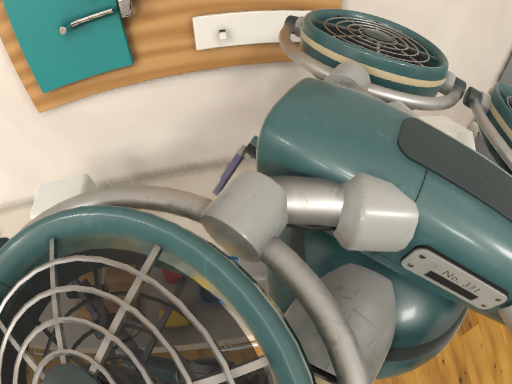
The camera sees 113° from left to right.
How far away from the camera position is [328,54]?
0.934ft

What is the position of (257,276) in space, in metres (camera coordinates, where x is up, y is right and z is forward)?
(-0.107, 0.002, 0.318)

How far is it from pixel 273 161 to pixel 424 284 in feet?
0.53

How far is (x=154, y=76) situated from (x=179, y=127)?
0.19 meters

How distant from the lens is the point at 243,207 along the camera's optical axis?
0.14 metres

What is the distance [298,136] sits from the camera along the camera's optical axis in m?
0.17

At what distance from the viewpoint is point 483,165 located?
0.474 ft

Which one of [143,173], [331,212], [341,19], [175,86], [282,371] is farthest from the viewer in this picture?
[143,173]

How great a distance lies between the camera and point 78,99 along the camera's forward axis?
1.711ft

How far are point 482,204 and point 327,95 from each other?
140mm

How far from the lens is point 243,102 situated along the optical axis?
0.69 meters

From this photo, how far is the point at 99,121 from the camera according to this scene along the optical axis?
0.61 m

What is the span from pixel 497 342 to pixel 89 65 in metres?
2.64

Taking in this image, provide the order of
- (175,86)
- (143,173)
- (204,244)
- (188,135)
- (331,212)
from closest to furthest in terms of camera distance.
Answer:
(204,244) < (331,212) < (175,86) < (188,135) < (143,173)

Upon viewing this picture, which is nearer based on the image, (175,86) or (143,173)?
(175,86)

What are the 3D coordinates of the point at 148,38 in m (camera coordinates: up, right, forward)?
(0.331, -0.232, 0.459)

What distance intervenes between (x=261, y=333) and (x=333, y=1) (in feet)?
2.09

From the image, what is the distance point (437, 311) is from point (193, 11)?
624mm

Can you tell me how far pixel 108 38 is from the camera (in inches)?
16.31

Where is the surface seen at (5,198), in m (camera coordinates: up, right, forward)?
(-0.027, -1.030, 0.714)

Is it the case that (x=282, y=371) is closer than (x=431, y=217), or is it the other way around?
(x=282, y=371)

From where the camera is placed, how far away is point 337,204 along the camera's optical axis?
155 mm
